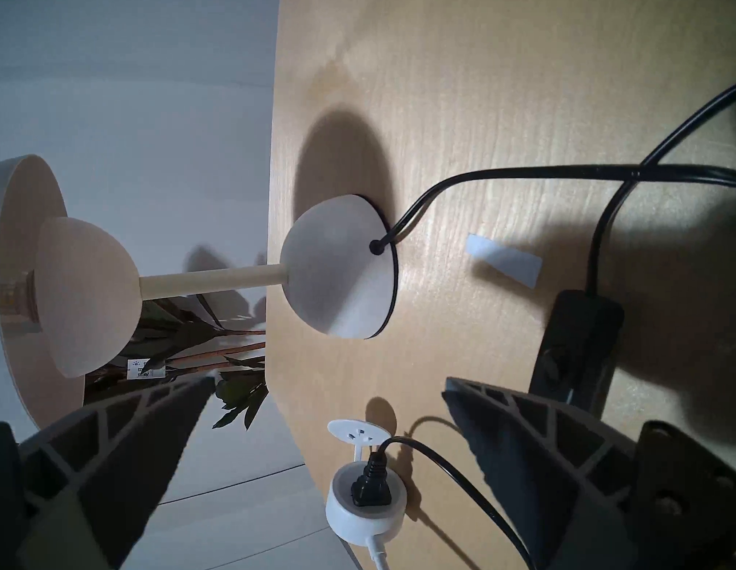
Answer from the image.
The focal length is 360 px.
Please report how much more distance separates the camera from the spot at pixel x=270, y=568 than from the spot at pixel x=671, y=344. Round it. approximately 196 centimetres
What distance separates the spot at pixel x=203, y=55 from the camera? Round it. approximately 115 centimetres
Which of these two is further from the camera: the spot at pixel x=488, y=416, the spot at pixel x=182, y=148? the spot at pixel x=182, y=148
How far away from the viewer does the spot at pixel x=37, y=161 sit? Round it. approximately 17 centimetres
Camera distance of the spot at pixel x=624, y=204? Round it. approximately 13 centimetres
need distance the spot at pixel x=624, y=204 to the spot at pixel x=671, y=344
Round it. approximately 5 centimetres
